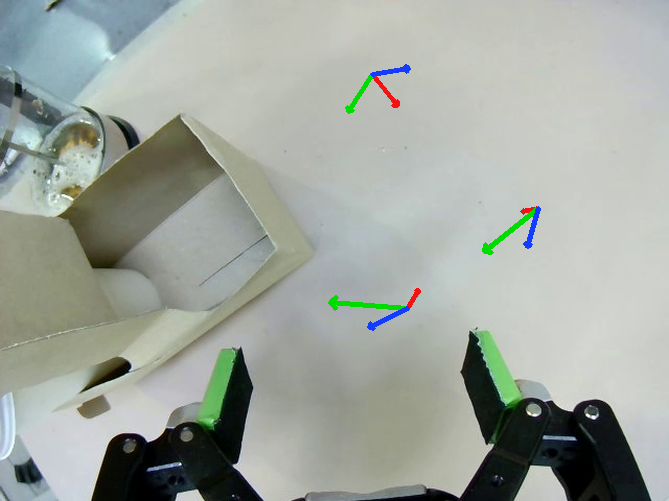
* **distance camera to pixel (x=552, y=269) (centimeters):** 22.1
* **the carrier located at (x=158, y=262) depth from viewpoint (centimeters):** 26.2
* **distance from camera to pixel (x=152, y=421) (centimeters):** 25.7
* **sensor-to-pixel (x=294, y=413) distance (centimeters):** 24.1
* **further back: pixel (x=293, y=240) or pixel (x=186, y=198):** pixel (x=186, y=198)
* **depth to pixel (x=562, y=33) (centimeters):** 22.4
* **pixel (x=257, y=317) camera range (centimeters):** 24.8
